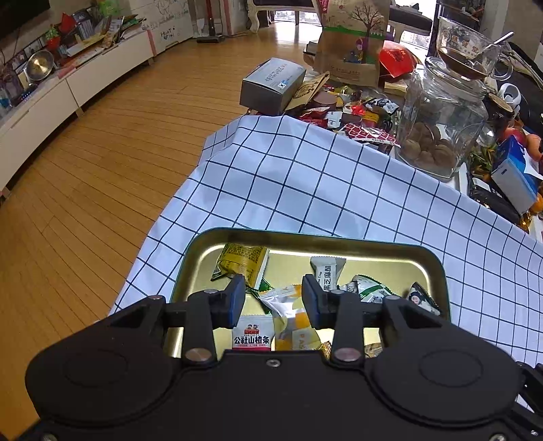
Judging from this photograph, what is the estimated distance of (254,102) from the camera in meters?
0.41

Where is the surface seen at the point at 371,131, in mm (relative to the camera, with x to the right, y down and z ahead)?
(157, -144, 369)

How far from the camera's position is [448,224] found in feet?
1.00

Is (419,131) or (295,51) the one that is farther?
(295,51)

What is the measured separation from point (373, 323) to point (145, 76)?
6.305ft

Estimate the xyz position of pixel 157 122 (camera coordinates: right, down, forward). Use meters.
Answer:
(-0.536, -0.452, 1.016)

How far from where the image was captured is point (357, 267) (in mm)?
292

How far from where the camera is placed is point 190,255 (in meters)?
0.28

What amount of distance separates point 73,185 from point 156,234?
871 mm

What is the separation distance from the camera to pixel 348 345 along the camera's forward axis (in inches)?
2.49

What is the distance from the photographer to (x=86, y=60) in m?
1.02

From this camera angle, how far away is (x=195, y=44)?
1.74 m

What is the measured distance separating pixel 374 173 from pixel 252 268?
0.21m

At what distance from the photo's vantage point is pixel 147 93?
48.06 inches

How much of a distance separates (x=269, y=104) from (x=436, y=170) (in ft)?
1.02

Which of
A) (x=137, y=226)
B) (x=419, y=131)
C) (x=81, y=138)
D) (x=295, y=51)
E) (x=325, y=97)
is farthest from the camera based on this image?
(x=295, y=51)

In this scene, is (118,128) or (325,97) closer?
(325,97)

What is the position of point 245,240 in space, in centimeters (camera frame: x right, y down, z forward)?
(-3.4, 2.4, 30.1)

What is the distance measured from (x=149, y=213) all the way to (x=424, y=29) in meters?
2.37

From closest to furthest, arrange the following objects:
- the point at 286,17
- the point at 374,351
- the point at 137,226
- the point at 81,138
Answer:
the point at 374,351, the point at 137,226, the point at 81,138, the point at 286,17

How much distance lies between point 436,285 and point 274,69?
0.44m

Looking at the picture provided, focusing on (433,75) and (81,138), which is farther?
(81,138)

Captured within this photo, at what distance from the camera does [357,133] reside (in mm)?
368
